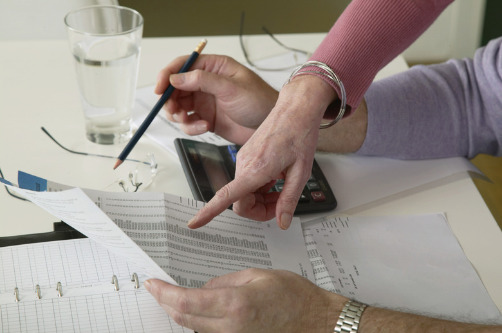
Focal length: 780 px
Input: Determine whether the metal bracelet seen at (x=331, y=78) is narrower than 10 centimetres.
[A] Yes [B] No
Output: [A]
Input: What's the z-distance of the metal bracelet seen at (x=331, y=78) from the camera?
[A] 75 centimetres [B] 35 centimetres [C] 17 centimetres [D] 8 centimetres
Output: [A]
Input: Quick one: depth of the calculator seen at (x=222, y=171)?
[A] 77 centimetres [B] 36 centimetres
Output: [A]
